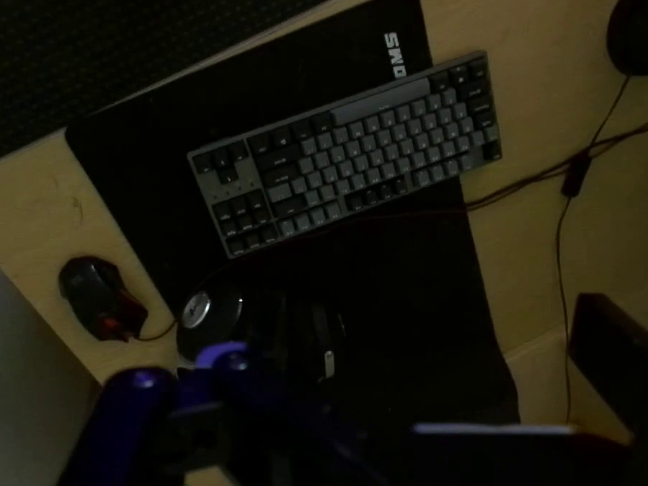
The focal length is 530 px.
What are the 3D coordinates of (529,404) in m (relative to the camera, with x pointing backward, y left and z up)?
(-0.894, -0.351, -0.277)

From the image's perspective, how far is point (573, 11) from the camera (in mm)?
631

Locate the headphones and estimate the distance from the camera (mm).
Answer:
(217, 324), 588 mm

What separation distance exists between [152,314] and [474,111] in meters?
0.46

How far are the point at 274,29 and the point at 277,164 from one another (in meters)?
0.14

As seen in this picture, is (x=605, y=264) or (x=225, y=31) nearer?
(x=225, y=31)

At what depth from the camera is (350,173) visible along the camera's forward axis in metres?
0.61

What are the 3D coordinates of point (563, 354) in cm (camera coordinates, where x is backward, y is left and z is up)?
(-86.1, -39.4, -18.4)

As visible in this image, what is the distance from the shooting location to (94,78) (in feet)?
1.80

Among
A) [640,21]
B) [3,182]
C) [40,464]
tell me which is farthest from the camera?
[40,464]

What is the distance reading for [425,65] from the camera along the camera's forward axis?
24.09 inches

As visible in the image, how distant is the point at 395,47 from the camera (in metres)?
0.59

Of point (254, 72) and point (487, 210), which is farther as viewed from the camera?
point (487, 210)

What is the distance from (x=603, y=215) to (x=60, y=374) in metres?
1.09

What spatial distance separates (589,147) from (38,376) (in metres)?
1.09

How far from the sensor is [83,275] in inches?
22.94

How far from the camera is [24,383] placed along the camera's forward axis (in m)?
1.04

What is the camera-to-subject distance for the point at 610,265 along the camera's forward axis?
0.81 m
